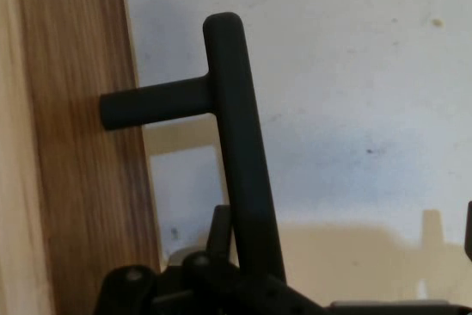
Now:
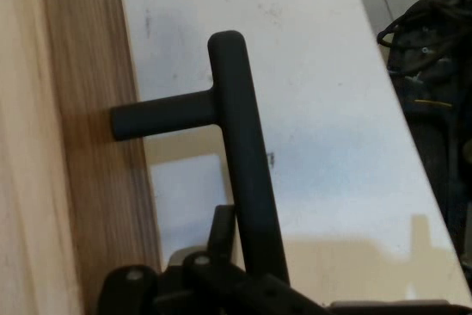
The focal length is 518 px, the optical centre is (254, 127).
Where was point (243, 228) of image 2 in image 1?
moved
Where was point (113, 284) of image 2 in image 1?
on the gripper
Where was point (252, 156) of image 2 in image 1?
moved
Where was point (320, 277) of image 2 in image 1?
out of view
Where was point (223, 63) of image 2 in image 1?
moved
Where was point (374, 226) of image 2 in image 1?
out of view
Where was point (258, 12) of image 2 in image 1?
out of view
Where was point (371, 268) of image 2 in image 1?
out of view
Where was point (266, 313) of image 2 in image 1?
on the gripper
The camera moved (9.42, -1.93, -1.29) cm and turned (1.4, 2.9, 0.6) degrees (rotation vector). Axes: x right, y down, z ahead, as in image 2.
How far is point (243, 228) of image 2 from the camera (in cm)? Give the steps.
In image 1: it moved, so can't triangulate
Depth by eye ≈ 17.6 cm
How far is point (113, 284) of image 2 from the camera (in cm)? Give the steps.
In image 1: it moves with the camera, so can't triangulate
Depth by eye ≈ 11.9 cm
